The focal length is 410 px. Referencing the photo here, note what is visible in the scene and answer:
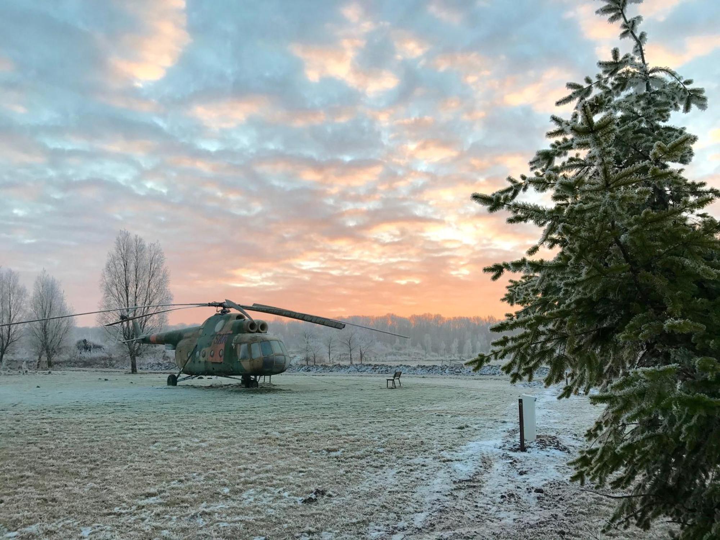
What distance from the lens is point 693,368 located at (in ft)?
9.91

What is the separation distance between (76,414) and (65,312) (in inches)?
1974

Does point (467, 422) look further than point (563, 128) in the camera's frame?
Yes

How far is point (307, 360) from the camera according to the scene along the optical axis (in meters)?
57.2

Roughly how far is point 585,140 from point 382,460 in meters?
6.01

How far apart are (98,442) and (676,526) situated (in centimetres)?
923

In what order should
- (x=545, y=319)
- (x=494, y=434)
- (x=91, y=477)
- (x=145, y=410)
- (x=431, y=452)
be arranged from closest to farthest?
1. (x=545, y=319)
2. (x=91, y=477)
3. (x=431, y=452)
4. (x=494, y=434)
5. (x=145, y=410)

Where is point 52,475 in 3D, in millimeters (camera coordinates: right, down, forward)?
(-4637, 3091, 6223)

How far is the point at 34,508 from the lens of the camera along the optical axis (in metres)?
5.09

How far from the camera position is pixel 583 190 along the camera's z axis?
3.05 m

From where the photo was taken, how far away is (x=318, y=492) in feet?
18.5

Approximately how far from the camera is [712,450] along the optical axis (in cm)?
278

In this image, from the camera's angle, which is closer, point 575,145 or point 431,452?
point 575,145

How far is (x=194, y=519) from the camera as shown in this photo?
4832 mm

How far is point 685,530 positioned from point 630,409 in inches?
42.3

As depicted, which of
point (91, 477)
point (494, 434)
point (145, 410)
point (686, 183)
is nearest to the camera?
point (686, 183)

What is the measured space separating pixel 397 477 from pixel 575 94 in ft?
19.6

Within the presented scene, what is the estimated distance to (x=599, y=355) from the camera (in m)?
3.67

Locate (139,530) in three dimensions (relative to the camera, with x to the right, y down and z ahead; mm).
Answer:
(-2450, 2885, 4578)

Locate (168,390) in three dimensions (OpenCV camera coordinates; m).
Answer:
(-8.47, 5.32, 18.23)

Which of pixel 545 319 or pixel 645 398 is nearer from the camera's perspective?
pixel 645 398

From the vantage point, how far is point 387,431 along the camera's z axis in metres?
9.23

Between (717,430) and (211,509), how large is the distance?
518cm
